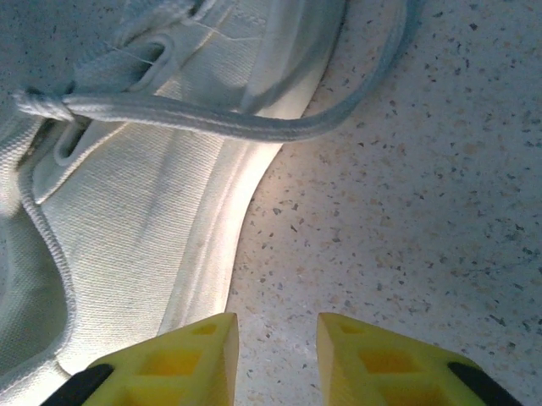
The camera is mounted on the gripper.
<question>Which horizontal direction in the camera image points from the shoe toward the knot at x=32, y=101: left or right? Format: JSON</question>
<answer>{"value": "left"}</answer>
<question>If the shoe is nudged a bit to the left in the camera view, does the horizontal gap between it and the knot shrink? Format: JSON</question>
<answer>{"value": "yes"}</answer>
